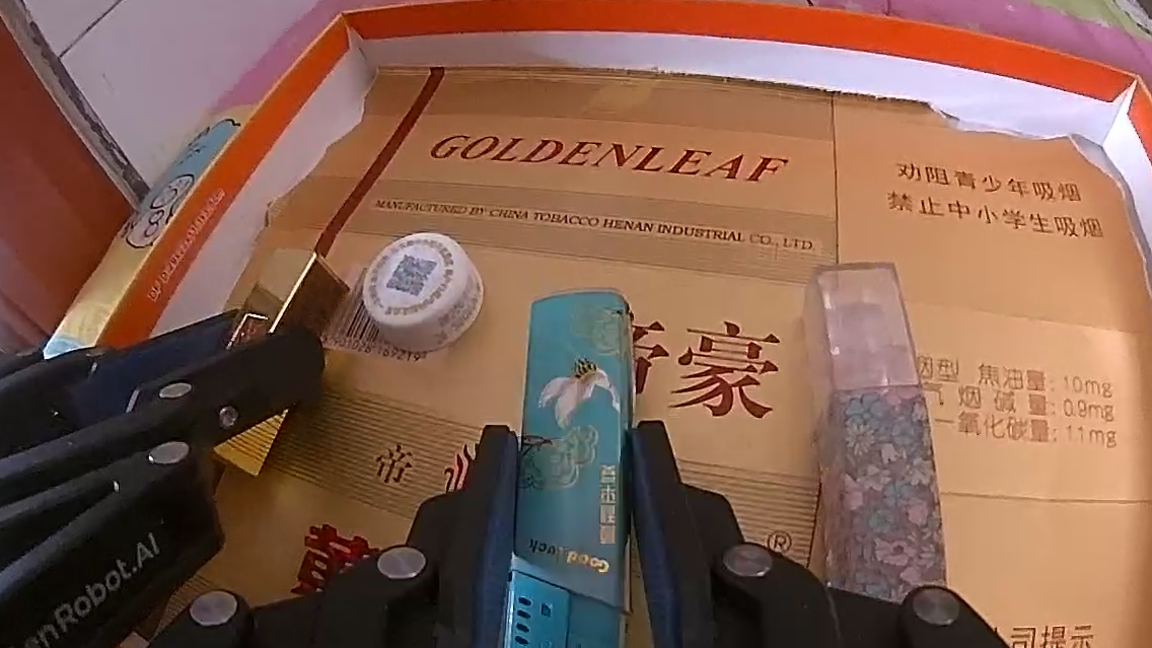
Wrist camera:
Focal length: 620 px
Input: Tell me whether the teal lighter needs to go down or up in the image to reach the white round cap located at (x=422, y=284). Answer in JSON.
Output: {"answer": "up"}
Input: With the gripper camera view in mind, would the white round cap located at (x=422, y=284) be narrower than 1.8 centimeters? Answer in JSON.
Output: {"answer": false}
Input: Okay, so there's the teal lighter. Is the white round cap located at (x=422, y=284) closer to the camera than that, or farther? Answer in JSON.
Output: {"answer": "farther"}
